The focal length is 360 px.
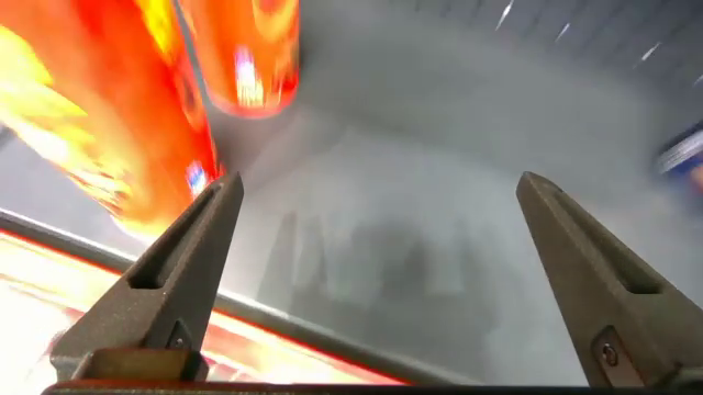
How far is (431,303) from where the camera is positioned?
0.21 meters

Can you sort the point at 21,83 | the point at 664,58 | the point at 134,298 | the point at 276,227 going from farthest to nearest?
the point at 664,58 > the point at 276,227 > the point at 21,83 > the point at 134,298

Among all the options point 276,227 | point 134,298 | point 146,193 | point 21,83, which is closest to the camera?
point 134,298

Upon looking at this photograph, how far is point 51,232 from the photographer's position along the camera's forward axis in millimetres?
202

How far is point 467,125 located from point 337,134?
10.7cm

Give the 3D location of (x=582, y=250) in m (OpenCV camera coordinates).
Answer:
(0.056, 0.013, 0.087)

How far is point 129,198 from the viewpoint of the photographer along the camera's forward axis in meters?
0.16

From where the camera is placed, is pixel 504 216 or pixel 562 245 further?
pixel 504 216

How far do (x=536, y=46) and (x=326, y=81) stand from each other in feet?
0.64

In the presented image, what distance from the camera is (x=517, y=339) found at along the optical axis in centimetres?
20.8

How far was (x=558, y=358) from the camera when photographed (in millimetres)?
207

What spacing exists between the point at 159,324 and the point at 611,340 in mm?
94

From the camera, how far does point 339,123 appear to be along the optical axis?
0.27m

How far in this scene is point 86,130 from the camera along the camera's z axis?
116mm

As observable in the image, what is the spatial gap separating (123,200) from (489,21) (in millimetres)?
320

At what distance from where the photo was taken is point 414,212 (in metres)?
0.24

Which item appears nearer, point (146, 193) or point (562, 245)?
point (562, 245)

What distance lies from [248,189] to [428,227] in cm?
11.9

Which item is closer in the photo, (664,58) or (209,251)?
(209,251)

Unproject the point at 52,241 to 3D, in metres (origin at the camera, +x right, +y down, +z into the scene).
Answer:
(-0.168, 0.024, 0.201)

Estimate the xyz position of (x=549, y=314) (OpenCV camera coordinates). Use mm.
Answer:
(122, 71, 219)

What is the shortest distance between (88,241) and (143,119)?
11.9 centimetres

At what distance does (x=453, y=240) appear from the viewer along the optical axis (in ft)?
0.77
